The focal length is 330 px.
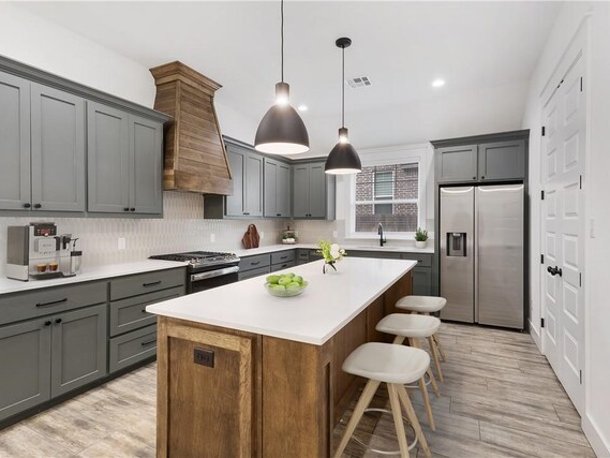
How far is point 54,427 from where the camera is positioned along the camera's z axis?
2219 mm

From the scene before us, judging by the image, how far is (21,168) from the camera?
2393mm

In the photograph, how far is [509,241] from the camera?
13.4 feet

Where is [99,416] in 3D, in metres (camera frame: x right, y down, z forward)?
(-1.44, 1.31, 2.33)

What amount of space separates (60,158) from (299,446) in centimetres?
272

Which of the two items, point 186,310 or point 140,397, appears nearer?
point 186,310

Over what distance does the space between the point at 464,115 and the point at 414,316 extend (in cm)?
344

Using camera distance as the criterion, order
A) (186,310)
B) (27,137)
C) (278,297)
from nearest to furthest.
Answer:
(186,310) → (278,297) → (27,137)

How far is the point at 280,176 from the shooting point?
5.65 metres

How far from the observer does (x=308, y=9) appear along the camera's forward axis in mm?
2646

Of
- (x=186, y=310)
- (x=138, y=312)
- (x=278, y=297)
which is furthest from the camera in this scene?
(x=138, y=312)

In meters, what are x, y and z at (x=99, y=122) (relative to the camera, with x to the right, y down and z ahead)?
(-1.80, -0.93, 2.90)

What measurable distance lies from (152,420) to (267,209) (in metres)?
3.48

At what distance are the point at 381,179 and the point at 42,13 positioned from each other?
15.3ft

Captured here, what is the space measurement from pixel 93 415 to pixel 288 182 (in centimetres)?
430

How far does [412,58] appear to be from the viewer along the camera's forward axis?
3382mm

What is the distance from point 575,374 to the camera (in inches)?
91.4

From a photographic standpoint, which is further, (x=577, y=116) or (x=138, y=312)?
(x=138, y=312)

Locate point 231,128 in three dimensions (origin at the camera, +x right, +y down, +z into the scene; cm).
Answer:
(-111, -151, 494)

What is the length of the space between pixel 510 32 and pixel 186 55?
315 centimetres

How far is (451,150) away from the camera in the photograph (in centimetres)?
451

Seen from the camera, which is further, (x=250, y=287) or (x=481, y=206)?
(x=481, y=206)

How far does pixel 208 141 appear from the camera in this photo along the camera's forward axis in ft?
13.0
